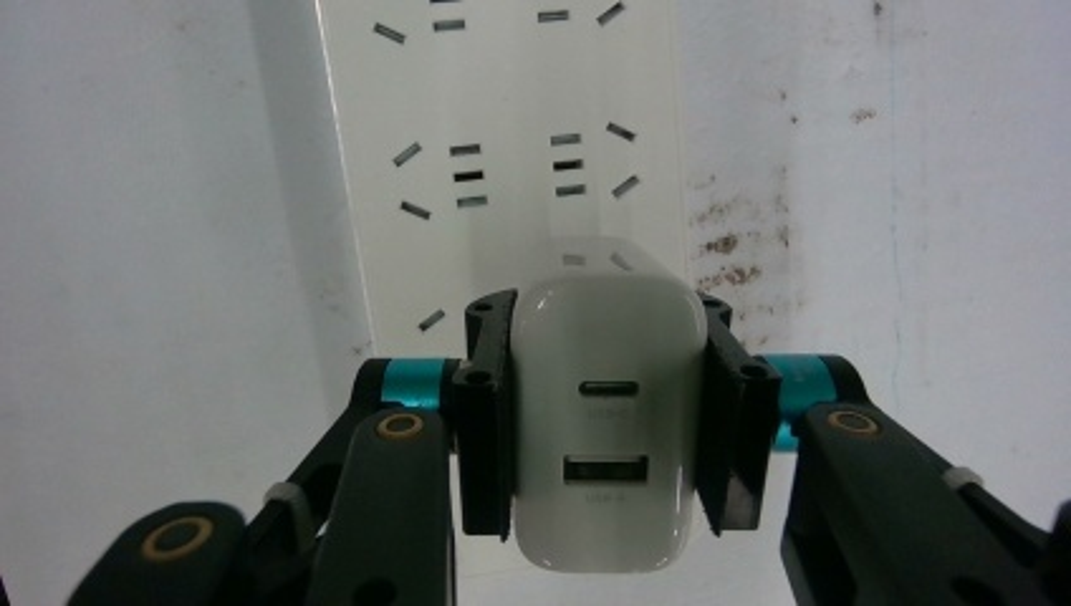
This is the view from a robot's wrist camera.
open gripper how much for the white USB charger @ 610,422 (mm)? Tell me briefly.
In reality, the white USB charger @ 610,422 is 28 millimetres wide.
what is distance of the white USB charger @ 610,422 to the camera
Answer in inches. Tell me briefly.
The distance between the lens and the white USB charger @ 610,422 is 3.3 inches.
